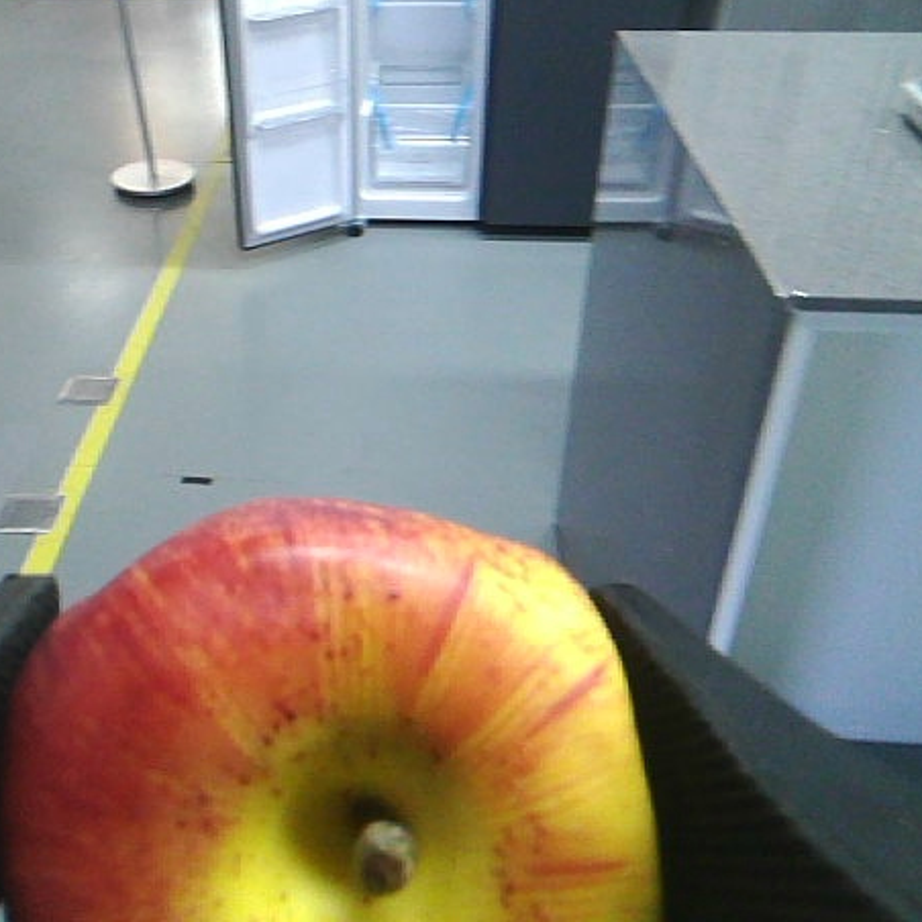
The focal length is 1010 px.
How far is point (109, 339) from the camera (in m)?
2.59
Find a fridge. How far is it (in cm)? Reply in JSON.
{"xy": [355, 43], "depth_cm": 273.5}
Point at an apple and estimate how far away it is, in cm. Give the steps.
Pixel: (333, 708)
Edges: (11, 709), (631, 709)
Size in pixels = 631 - 11 = 620 px
Actual size ≈ 6.2 cm
Depth = focal length × actual size / size in pixels = 1010 × 6.2 / 620 = 10.1 cm
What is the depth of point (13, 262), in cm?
299.2
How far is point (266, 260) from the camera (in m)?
2.95
